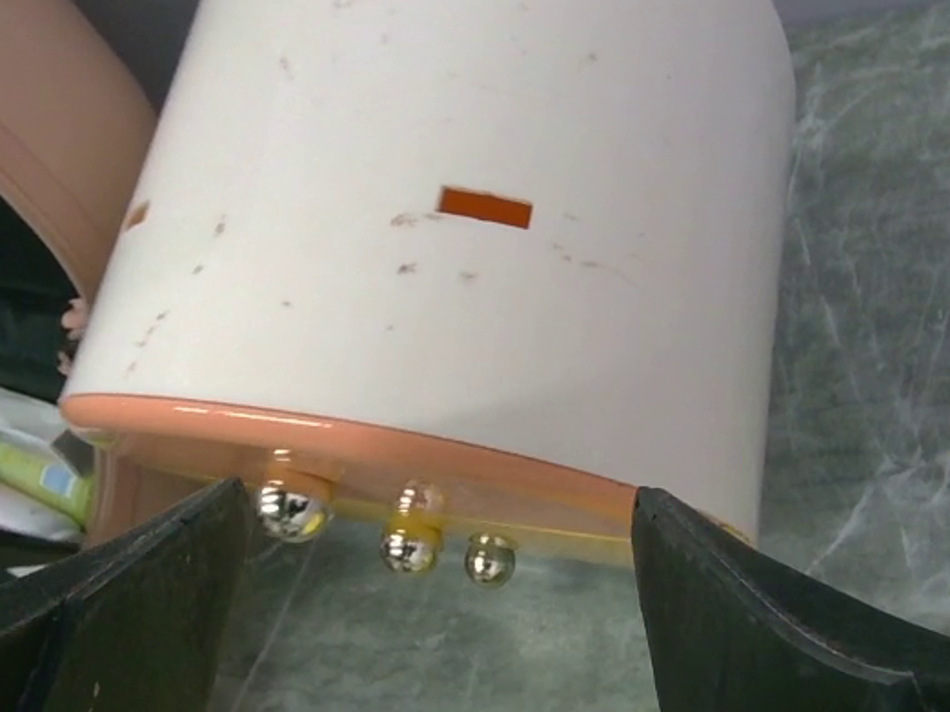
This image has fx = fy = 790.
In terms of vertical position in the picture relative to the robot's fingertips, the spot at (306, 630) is further down.
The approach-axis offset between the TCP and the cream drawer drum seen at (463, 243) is 7cm.
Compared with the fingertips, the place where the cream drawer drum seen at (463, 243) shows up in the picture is higher.
